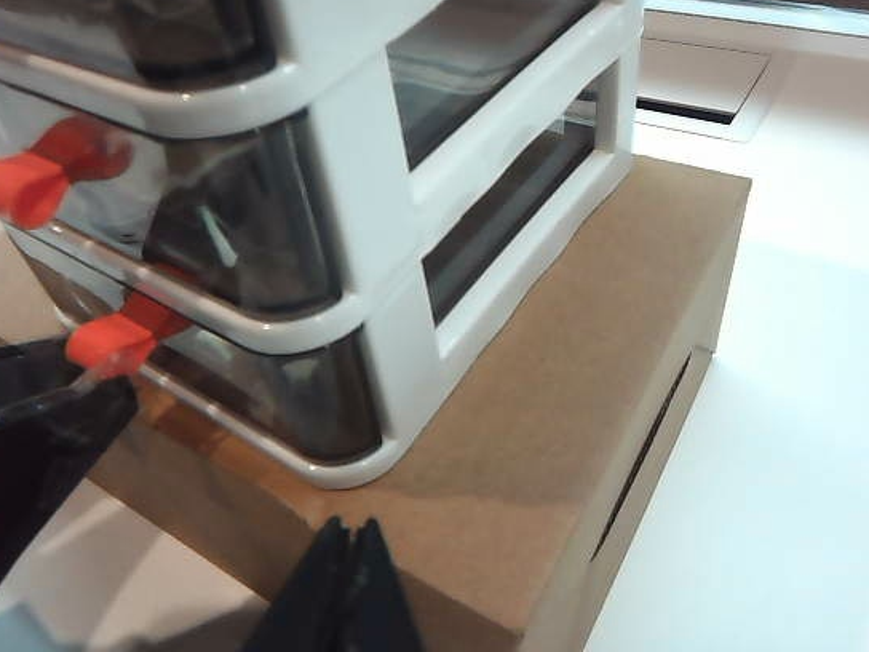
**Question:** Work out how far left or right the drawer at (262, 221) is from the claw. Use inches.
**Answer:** Should be 0.8 in left.

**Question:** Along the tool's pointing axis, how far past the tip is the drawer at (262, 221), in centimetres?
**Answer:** I'd say 4.9 cm.

